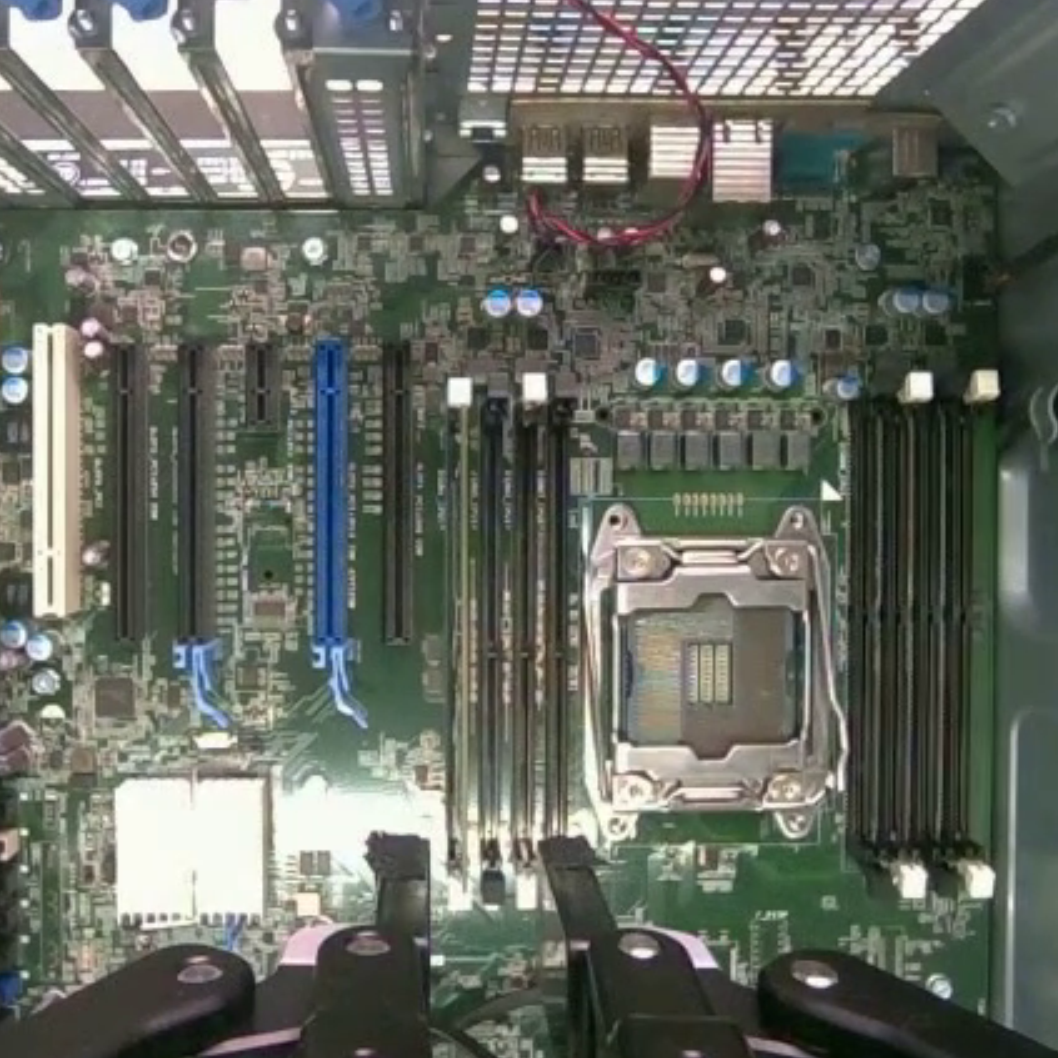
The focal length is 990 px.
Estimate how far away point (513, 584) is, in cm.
30.3
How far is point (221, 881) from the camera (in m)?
0.296
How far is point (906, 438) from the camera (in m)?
0.303
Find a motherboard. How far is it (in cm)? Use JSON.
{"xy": [441, 526], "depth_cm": 30.4}
